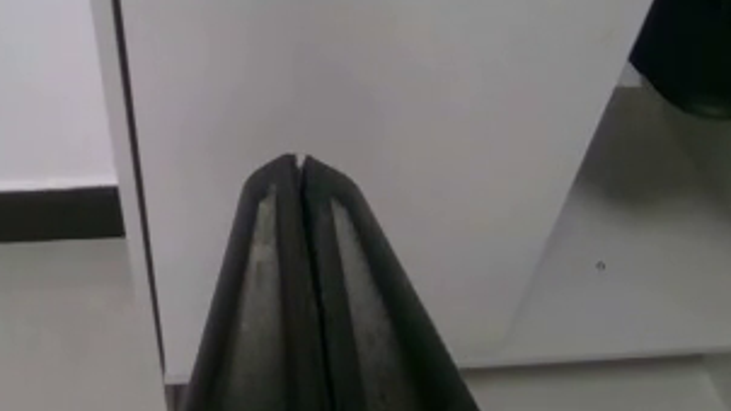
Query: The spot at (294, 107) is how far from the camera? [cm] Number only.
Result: 41.5
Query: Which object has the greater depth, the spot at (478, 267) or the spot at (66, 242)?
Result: spot at (66, 242)
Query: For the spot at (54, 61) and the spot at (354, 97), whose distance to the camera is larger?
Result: spot at (54, 61)
